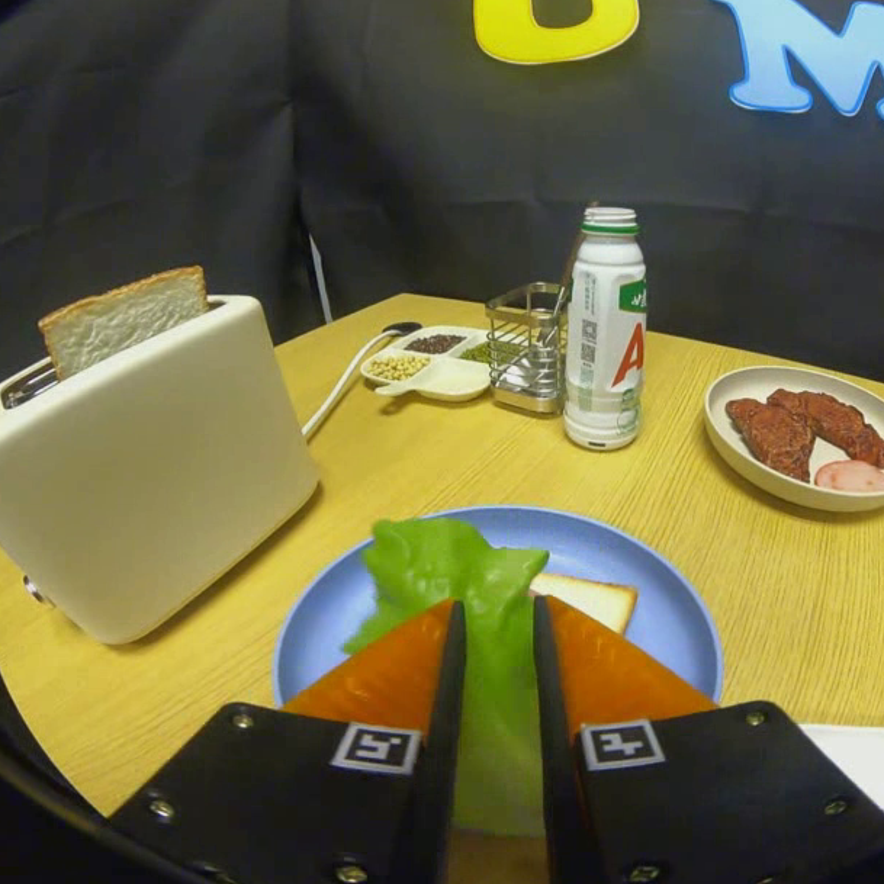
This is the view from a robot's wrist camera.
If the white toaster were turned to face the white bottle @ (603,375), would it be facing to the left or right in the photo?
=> right
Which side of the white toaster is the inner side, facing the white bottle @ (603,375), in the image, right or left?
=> right
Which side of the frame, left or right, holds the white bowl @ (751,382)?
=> right
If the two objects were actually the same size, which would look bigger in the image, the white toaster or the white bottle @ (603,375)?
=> the white toaster
